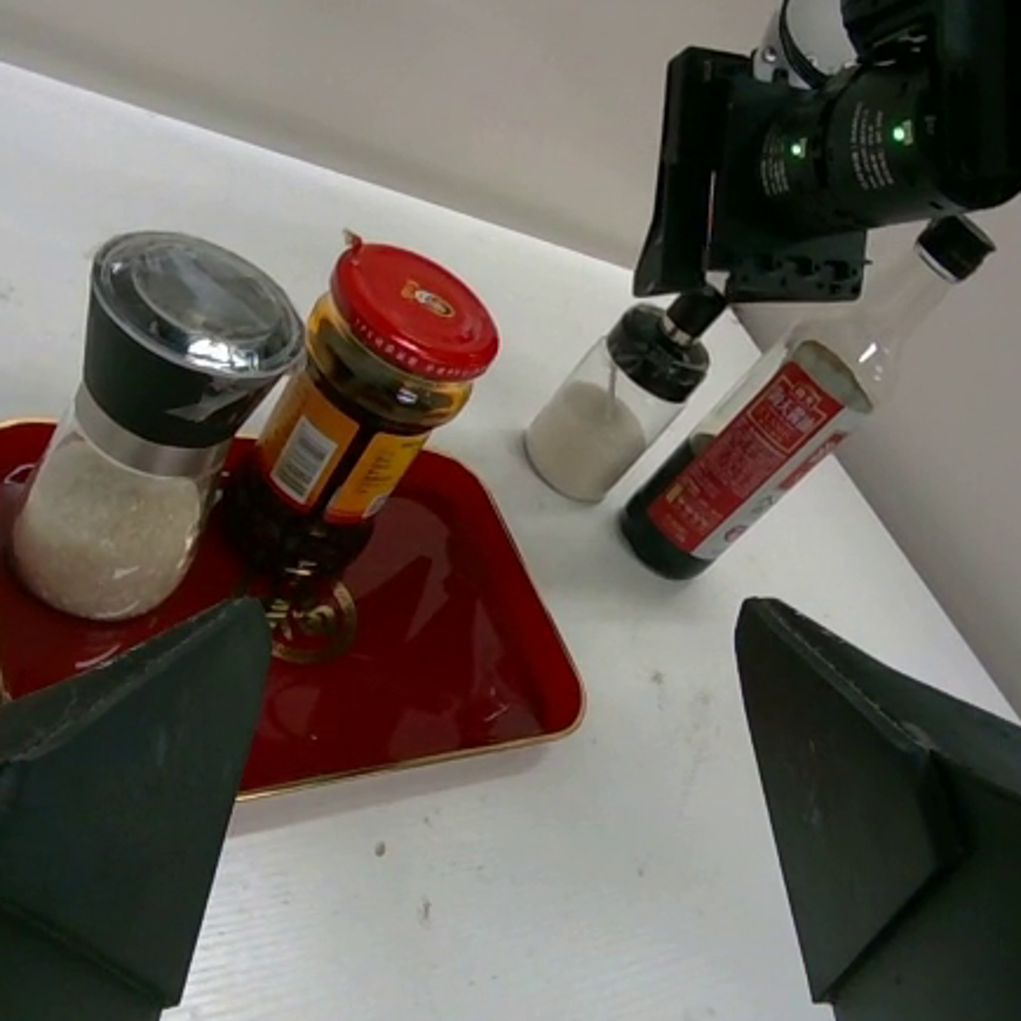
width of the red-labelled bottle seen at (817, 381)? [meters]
approximately 0.059 m

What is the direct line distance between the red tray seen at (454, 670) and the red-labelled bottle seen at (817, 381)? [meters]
approximately 0.233 m

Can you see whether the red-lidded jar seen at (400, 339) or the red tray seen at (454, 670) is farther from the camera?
the red tray

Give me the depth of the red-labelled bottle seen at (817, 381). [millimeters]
approximately 463 mm

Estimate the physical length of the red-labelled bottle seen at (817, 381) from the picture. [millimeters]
approximately 246 mm

